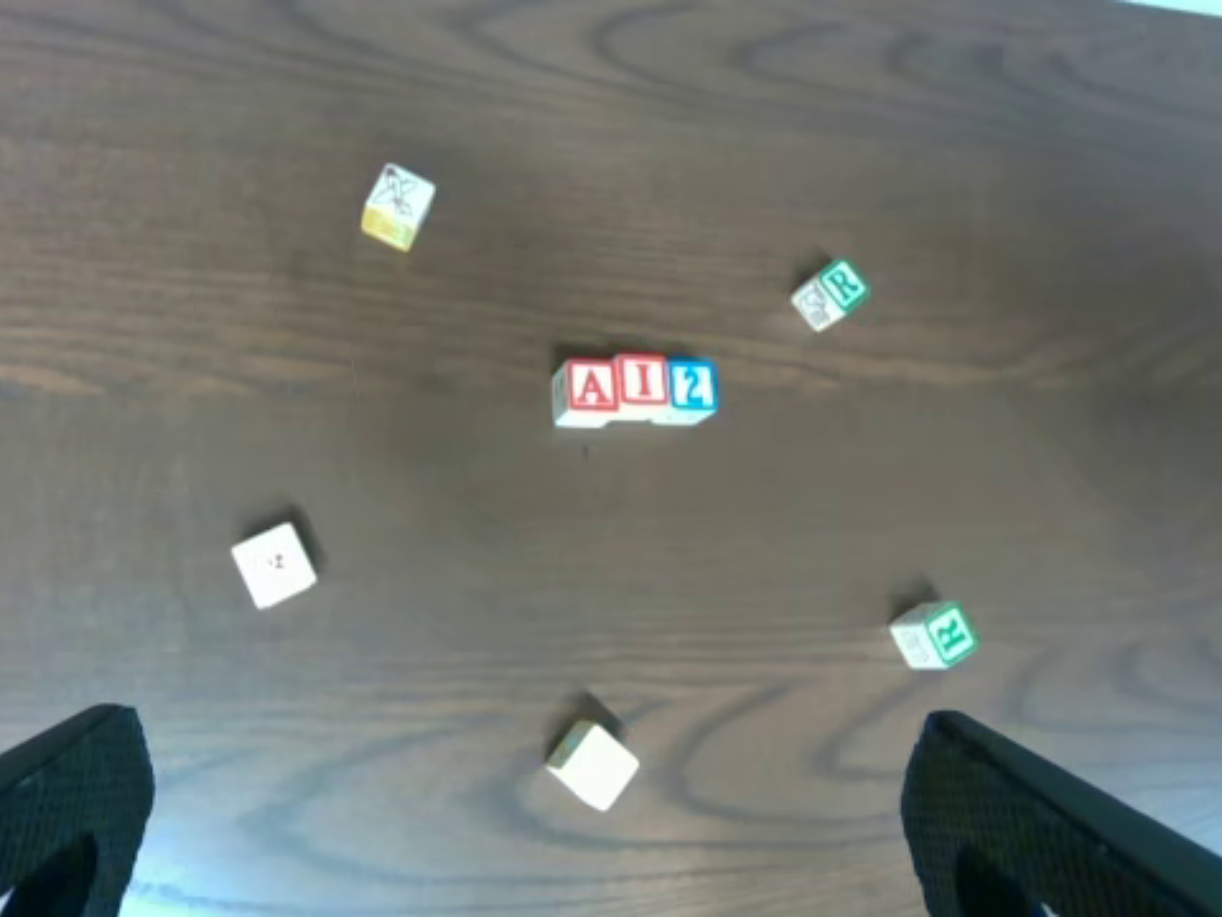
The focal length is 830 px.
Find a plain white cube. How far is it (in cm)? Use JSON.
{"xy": [273, 561], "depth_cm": 39.4}
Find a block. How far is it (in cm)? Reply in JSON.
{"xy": [591, 762], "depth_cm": 41.0}
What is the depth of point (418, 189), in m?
0.460
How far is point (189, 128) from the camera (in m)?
0.465
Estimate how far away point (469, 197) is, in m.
0.500
